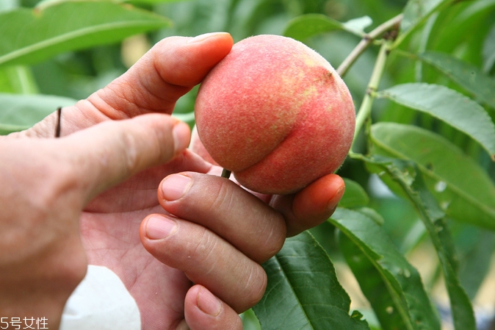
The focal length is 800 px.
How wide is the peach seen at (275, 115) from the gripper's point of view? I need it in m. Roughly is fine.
0.06
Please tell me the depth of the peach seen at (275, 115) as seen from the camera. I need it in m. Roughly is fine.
0.30
